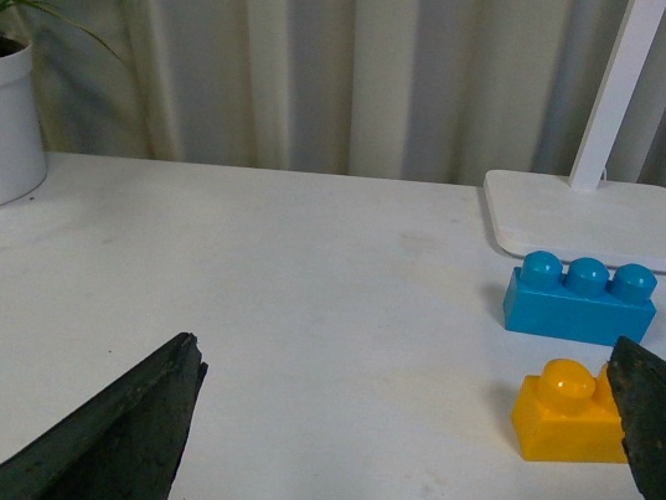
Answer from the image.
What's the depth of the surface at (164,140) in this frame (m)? 0.670
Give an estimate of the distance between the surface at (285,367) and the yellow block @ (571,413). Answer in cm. 18.1
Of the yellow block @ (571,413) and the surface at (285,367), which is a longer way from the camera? surface at (285,367)
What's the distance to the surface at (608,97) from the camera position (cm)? 49.7
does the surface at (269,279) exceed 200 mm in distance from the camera Yes
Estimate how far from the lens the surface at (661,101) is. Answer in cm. 56.8
